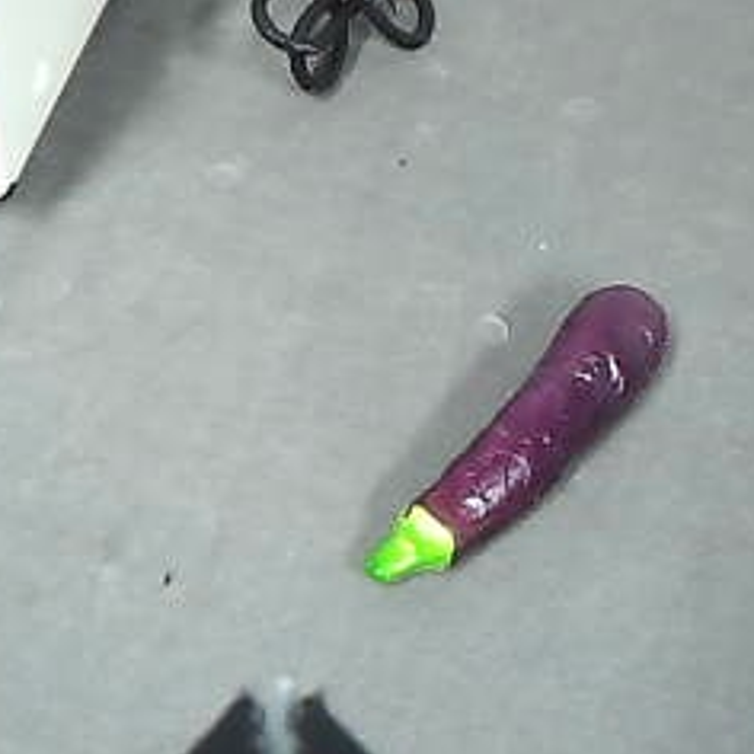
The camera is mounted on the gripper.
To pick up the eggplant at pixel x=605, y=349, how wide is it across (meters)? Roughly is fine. ~0.03 m
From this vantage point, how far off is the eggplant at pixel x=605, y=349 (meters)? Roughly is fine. ~0.56 m
